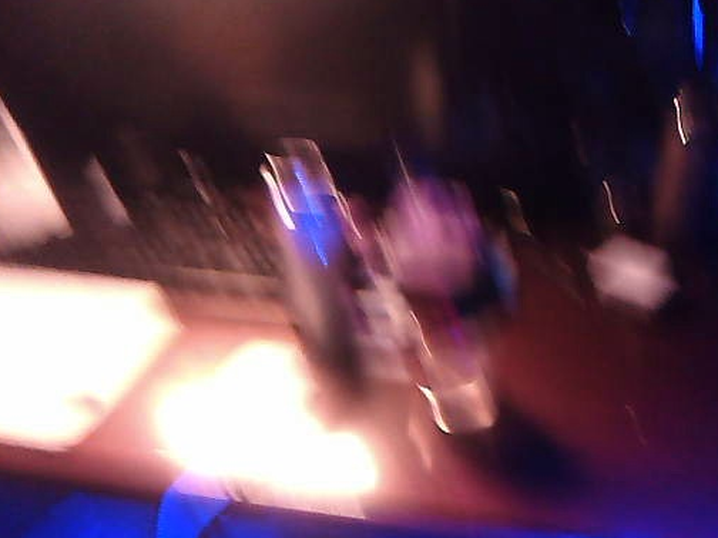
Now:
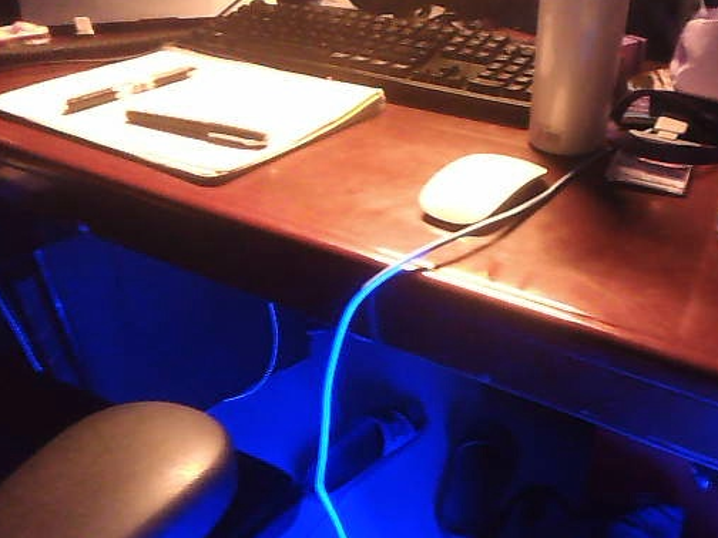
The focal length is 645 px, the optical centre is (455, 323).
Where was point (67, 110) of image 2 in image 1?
out of view
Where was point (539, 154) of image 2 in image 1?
[296, 332]
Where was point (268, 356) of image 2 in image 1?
hidden
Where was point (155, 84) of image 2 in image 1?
out of view
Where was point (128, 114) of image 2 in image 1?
out of view
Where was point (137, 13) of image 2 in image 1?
out of view
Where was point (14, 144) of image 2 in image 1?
out of view
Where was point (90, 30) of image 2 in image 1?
out of view
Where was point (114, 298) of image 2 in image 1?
out of view
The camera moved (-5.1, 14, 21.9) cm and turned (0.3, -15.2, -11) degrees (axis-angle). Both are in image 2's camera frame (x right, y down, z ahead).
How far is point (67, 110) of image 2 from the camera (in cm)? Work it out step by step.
Match in image 1: out of view, so can't triangulate
Estimated depth ≈ 57.5 cm
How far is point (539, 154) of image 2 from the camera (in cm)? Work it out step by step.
Match in image 1: (296, 332)
Lens distortion: small
Corrected for the turn = (296, 332) rotated by (-0.3, 15.2, 11) degrees = (470, 322)
Shift in y = 322 − 154 = 168 px
Pixels from centre = 322 − 323 = -1 px
Depth = (focal length × move down − pixels from centre × move ahead) ÷ shift = (645 × 14 − (-1) × 21.9) ÷ 168 = (9030 − (-21.9)) ÷ 168 = 9051.9 ÷ 168 = 53.9 cm
